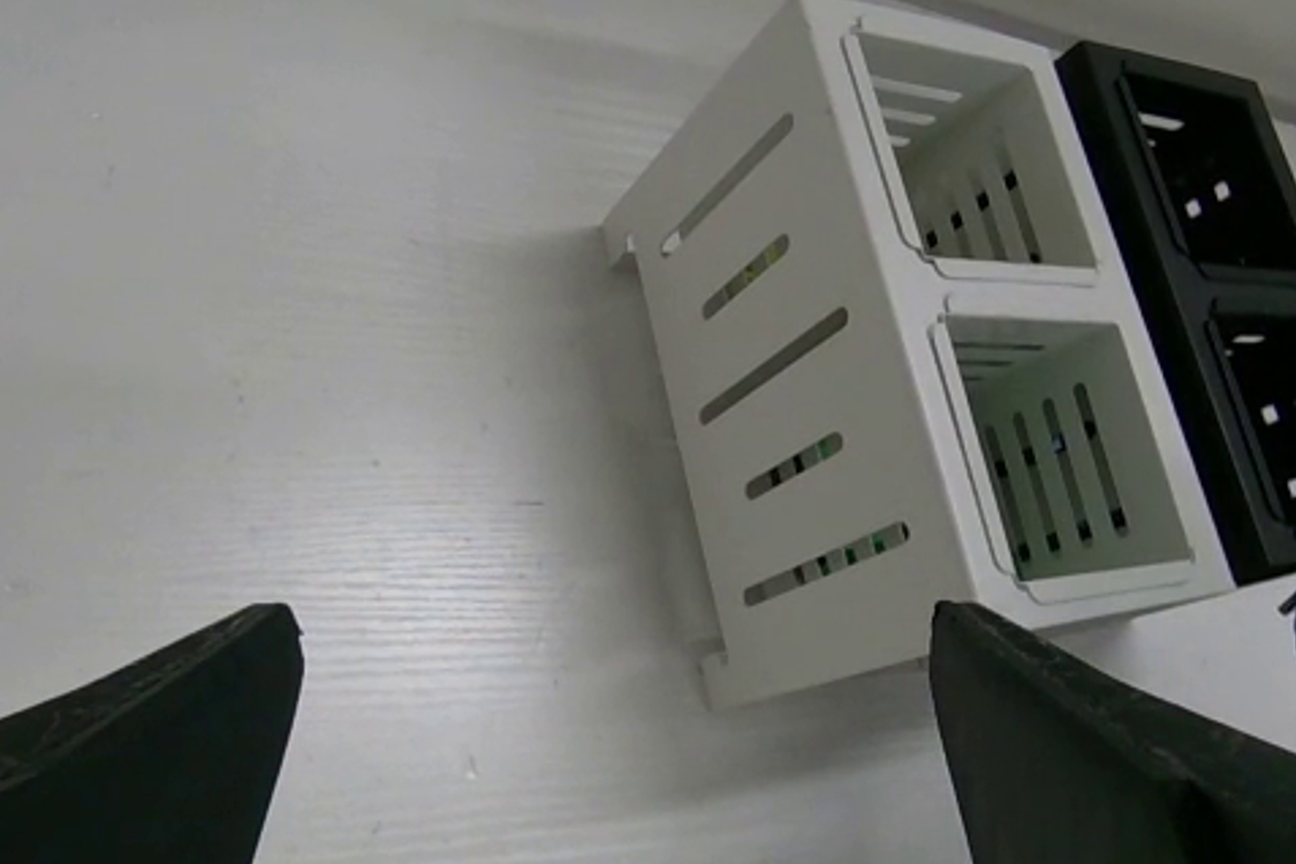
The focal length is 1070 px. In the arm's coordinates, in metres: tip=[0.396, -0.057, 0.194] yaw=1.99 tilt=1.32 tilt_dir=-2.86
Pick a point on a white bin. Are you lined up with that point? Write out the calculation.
White bin: at (922, 411)
Spot straight below the gripper: (337, 790)
Offset right in the image ≈ 0.113 m
Offset up in the image ≈ 0.086 m
Image right, in the arm's axes = (cos(yaw), sin(yaw)) = (cos(1.99), sin(1.99)) = (-0.407, 0.913)
Image up, in the arm's axes = (-sin(yaw), cos(yaw)) = (-0.913, -0.407)
Move = offset right * image right + offset up * image up = 0.113 * (-0.407, 0.913) + 0.086 * (-0.913, -0.407) = (-0.125, 0.068) m
Target = tip + move = (0.396, -0.057) + (-0.125, 0.068) = (0.271, 0.011) m
Length of the move = sqrt((-0.125)^2 + 0.068^2) = 0.142 m
Lined up (within 0.02 m)? 0.142 >= 0.02, so no
